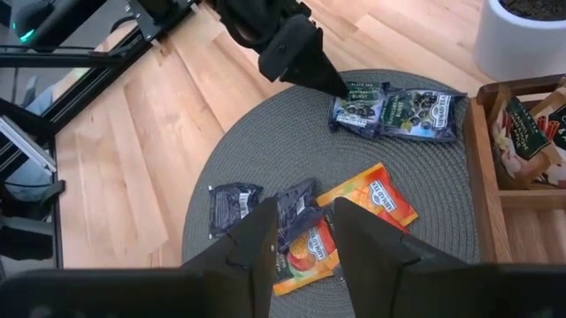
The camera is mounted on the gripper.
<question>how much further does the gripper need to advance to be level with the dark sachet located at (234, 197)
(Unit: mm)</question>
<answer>Looks like 214 mm.</answer>
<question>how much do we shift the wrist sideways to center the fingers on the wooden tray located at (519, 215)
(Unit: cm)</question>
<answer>17.9 cm right to line up with the wooden tray located at (519, 215).</answer>
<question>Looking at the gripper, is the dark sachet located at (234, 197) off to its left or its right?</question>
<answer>Looks like left.</answer>
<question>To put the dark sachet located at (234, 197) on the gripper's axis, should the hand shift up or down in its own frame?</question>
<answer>In the end effector's frame, pointing straight at the dark sachet located at (234, 197) requires the gripper to move down.</answer>
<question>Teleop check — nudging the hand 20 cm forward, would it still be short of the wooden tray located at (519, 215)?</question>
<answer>no</answer>
